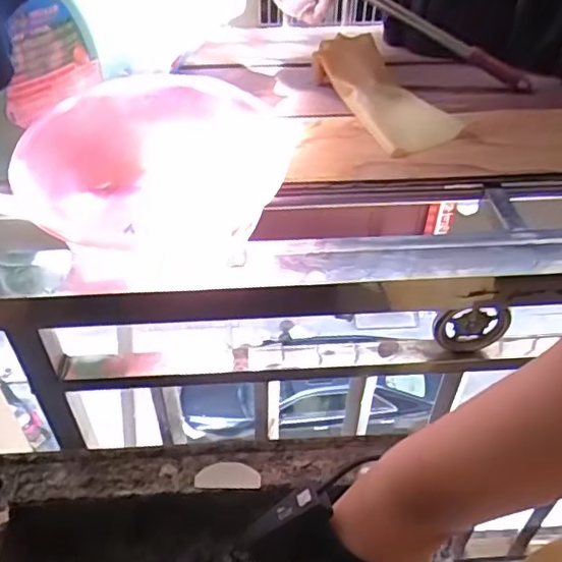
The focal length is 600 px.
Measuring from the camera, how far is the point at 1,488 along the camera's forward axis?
2.549 ft

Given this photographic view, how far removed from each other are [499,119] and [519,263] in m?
0.307

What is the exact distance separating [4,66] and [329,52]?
2.272 ft

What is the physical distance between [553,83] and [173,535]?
3.059ft

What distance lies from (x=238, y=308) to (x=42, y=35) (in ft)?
1.263

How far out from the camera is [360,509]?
436mm

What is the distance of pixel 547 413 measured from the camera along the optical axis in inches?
13.59

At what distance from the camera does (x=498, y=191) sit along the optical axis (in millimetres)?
759

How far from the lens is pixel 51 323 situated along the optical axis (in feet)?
2.109

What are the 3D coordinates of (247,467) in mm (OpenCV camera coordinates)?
(-44, 250, 797)

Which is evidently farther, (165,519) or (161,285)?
(165,519)

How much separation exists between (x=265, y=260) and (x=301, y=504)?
28.4 centimetres

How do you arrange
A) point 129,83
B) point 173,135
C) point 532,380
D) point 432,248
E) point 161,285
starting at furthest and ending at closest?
point 173,135
point 129,83
point 432,248
point 161,285
point 532,380

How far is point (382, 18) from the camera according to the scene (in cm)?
98.2

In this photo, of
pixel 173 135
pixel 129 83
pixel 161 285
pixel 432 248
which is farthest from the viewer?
pixel 173 135

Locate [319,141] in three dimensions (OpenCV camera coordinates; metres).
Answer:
(0.052, -0.191, 0.816)

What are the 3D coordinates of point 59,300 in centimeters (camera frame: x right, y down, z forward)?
(-22.9, 2.0, 61.6)

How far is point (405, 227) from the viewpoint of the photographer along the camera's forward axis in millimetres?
790

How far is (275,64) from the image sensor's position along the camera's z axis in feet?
3.273

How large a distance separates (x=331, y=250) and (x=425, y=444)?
0.291m

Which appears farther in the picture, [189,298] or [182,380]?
[182,380]

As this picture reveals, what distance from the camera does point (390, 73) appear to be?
99.1 centimetres

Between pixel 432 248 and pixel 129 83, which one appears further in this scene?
pixel 129 83
